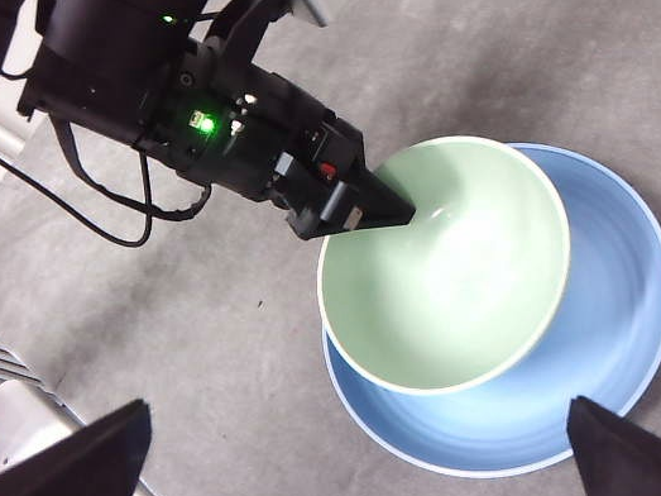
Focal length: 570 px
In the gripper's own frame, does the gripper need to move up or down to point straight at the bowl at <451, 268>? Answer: You'd move down.
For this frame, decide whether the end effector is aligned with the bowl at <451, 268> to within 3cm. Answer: no
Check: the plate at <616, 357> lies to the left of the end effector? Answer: no
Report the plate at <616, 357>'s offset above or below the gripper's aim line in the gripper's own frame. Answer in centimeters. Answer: It's 7.2cm down.
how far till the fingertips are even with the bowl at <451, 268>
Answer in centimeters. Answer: I'd say 21.3cm.
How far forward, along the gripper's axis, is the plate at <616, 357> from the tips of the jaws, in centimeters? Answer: I'd say 15.6cm.
